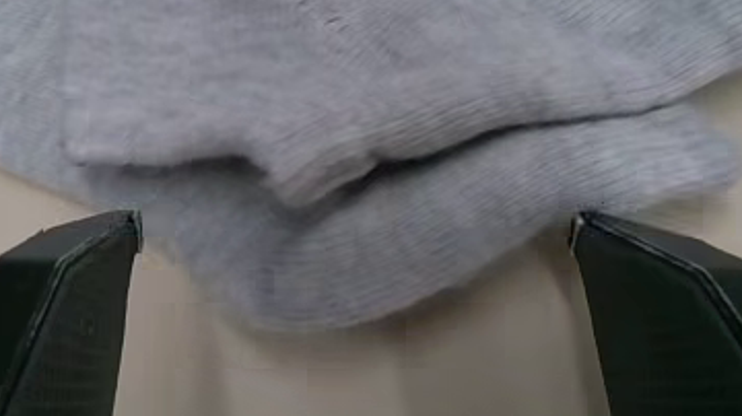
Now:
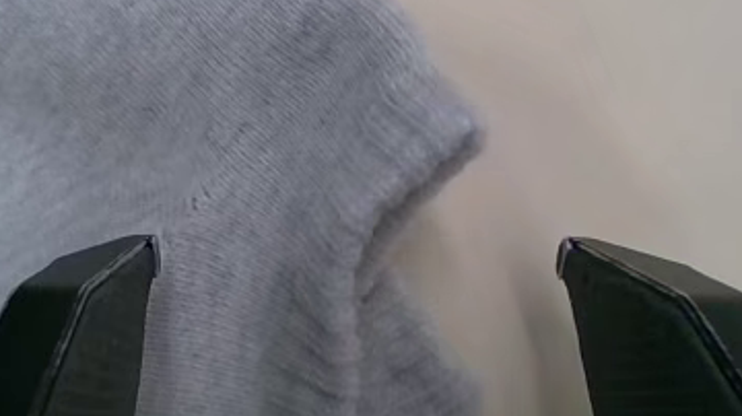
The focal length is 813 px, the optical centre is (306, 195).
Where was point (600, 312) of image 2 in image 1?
on the gripper
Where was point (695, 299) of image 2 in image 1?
on the gripper
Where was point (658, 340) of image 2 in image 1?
on the gripper
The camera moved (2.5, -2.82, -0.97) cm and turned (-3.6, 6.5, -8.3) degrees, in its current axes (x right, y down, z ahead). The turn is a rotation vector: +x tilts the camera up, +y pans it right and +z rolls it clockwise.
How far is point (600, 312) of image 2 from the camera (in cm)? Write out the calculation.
Match in image 1: it moves with the camera, so can't triangulate
Estimated depth ~ 8.6 cm
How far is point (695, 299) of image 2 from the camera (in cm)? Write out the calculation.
Match in image 1: it moves with the camera, so can't triangulate
Estimated depth ~ 7.2 cm
